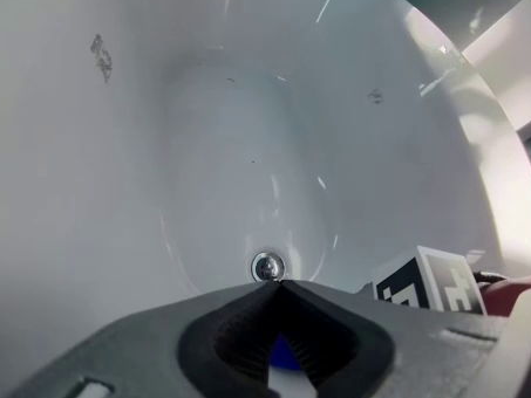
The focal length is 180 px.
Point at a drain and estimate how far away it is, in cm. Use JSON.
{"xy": [267, 266], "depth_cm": 33.0}
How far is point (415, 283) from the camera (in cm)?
9.4
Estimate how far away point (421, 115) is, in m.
0.28
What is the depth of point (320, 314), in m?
0.07
